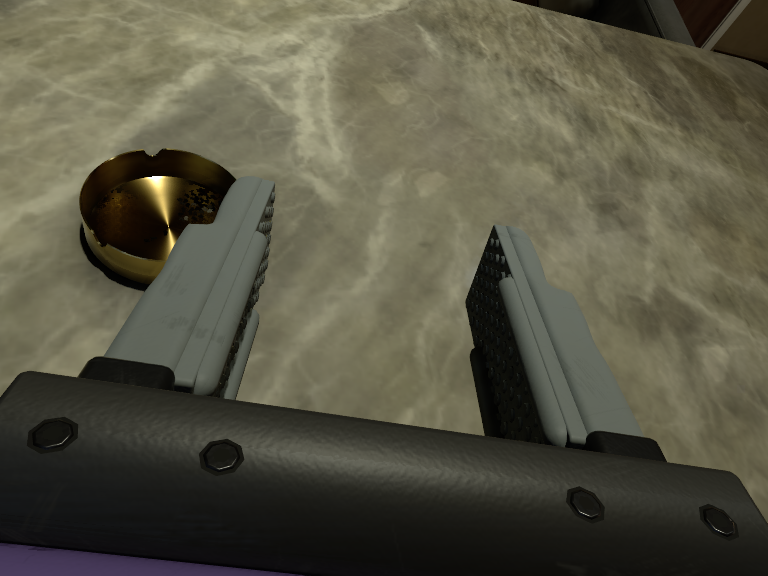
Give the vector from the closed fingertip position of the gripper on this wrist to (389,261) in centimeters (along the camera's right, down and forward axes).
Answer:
(0.6, -0.9, 27.0)

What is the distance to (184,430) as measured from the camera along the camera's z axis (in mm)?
61

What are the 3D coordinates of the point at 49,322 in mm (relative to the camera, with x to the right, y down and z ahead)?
(-196, 20, 314)

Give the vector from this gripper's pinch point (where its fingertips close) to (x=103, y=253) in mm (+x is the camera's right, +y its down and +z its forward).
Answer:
(-173, -9, 181)

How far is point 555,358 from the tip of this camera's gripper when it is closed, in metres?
0.066

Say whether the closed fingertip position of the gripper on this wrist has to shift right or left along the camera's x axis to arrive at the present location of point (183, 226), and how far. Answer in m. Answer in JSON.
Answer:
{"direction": "left", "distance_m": 0.141}

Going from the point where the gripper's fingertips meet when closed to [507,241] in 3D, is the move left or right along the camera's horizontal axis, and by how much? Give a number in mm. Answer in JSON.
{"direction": "right", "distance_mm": 34}

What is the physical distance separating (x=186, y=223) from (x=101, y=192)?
60 mm

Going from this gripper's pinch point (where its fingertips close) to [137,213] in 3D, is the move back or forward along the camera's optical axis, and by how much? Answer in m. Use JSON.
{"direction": "forward", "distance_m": 0.223}

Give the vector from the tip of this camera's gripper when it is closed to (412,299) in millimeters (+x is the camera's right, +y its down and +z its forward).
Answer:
(24, 21, 254)

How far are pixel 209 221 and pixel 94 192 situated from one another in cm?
7.6

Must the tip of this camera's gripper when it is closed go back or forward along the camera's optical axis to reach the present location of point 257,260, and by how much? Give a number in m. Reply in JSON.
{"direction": "back", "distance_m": 0.041}

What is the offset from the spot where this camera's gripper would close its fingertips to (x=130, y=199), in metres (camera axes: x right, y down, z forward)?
(-0.179, -0.051, 0.229)

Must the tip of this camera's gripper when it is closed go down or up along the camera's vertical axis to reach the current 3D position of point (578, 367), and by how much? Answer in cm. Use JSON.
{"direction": "down", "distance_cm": 2.7}

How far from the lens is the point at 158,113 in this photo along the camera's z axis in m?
0.443

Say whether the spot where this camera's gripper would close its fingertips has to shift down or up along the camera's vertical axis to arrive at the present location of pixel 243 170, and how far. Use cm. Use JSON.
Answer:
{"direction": "up", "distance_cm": 8.3}

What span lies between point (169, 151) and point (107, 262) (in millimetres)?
97

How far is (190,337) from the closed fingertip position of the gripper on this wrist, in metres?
0.074

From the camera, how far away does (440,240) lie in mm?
454

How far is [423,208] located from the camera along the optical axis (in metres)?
0.472
